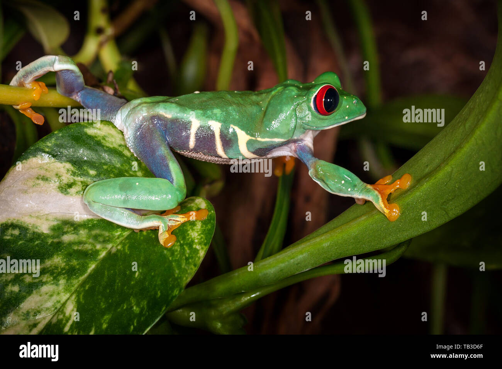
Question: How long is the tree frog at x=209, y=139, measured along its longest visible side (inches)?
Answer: about 3.8 inches

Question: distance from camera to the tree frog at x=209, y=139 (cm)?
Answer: about 14.5 centimeters

